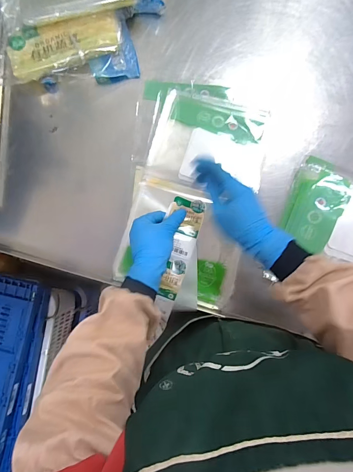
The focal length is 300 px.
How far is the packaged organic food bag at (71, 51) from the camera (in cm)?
58.2
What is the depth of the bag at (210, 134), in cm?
56.7
